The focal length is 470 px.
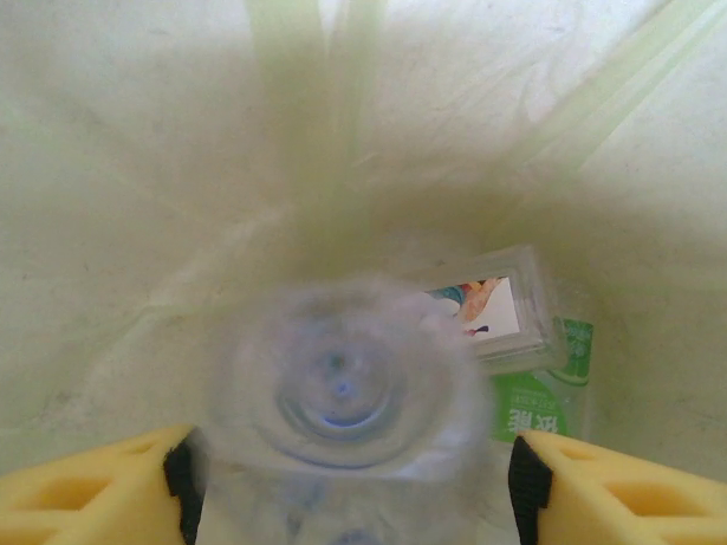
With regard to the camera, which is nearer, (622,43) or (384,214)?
(622,43)

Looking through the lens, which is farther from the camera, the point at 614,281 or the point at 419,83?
the point at 614,281

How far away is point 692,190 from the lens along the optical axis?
17.1 centimetres

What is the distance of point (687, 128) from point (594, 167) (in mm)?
41

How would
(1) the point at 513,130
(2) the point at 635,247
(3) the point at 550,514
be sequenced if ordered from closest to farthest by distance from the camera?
(3) the point at 550,514, (1) the point at 513,130, (2) the point at 635,247

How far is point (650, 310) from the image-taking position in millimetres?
230

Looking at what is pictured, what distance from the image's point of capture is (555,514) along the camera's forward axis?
0.075m

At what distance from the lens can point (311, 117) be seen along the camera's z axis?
15.8cm

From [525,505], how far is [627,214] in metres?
0.160

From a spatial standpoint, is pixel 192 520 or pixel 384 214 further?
pixel 384 214

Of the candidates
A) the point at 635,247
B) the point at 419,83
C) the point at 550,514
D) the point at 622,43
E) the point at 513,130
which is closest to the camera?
the point at 550,514

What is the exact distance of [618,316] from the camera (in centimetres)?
25.2

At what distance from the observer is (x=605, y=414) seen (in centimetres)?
27.2

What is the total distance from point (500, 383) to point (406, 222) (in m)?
0.103

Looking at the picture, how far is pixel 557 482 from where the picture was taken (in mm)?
74

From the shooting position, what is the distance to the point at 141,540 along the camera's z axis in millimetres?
67

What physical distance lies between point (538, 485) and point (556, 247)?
0.193 m

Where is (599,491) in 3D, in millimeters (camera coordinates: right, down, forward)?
(34, 31, 66)

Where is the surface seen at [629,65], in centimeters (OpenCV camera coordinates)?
(8.4, -6.5, 14.8)

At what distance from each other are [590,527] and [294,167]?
0.504 ft

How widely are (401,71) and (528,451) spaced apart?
12.3 centimetres

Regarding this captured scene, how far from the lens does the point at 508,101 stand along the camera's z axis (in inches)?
6.98

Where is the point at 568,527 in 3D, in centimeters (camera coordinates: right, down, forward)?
(3.1, 3.9, 7.0)
